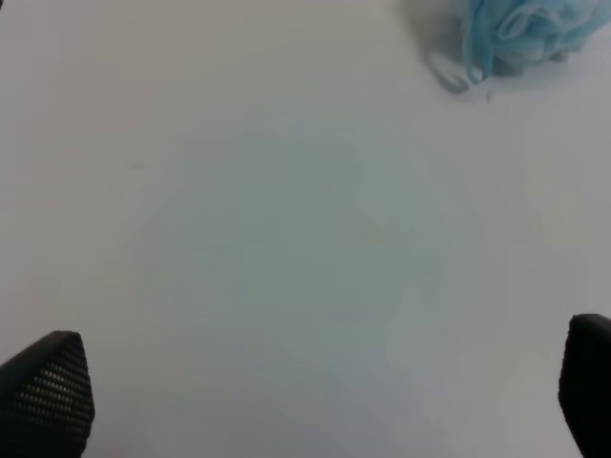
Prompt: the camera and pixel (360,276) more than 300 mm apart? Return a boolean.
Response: true

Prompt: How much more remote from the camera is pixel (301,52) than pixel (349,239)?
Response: about 103 mm

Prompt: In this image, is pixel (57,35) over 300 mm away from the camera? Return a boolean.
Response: true

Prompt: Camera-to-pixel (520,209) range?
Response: about 435 mm

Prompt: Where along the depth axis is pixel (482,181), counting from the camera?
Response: about 448 mm

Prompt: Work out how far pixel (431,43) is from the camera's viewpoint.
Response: about 530 mm

